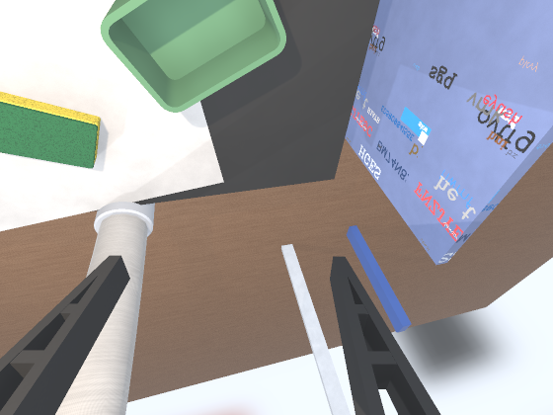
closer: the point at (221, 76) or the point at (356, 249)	The point at (221, 76).
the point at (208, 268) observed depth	6.7 feet.
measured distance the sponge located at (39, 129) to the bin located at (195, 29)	0.7 feet.
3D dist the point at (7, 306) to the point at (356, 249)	7.5 feet.
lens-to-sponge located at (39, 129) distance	1.1 feet.
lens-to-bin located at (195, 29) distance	1.0 feet.
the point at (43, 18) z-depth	0.9 feet.
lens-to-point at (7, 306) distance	5.9 feet.
